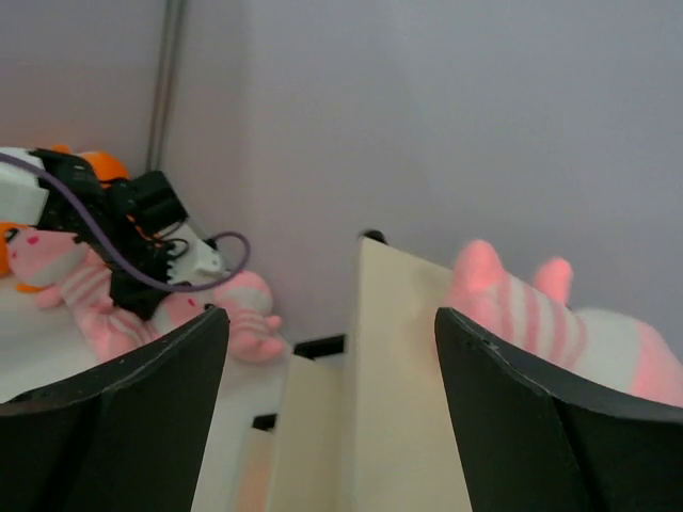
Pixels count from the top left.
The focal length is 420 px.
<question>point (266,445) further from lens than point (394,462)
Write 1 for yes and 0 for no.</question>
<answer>1</answer>
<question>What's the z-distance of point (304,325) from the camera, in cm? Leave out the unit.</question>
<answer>80.4</answer>
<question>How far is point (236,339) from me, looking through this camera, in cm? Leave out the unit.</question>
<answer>68.7</answer>
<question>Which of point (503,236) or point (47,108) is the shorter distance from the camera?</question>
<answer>point (503,236)</answer>
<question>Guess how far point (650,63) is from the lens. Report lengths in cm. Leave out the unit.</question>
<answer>36.8</answer>
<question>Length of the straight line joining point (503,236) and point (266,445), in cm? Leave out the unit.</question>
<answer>44.9</answer>
